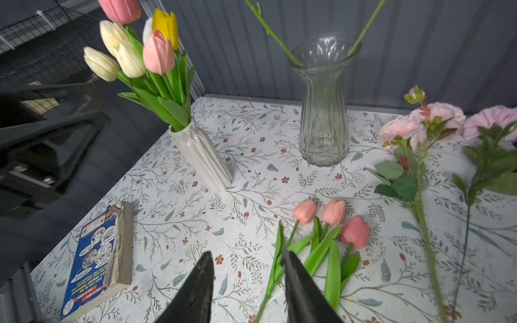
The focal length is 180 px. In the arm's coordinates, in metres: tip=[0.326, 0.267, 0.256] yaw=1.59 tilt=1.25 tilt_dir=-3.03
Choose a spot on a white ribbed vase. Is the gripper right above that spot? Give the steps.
White ribbed vase: at (201, 156)
Where the gripper would land: (299, 316)
Gap right in the picture ≈ -0.133 m
Gap up in the picture ≈ 0.216 m
Picture right, in the arm's axes = (cos(yaw), sin(yaw)) = (cos(1.59), sin(1.59)) = (-0.019, 1.000)
Picture up, in the arm's axes = (-sin(yaw), cos(yaw)) = (-1.000, -0.019)
Move = gap right × picture right + gap up × picture up = -0.133 × (-0.019, 1.000) + 0.216 × (-1.000, -0.019) = (-0.213, -0.137) m
New position = tip + move = (0.326, 0.267) + (-0.213, -0.137) = (0.113, 0.130) m
Length of the move = √((-0.213)² + (-0.137)²) = 0.253 m
Lined up (within 0.02 m)? 0.253 ≥ 0.02, so no
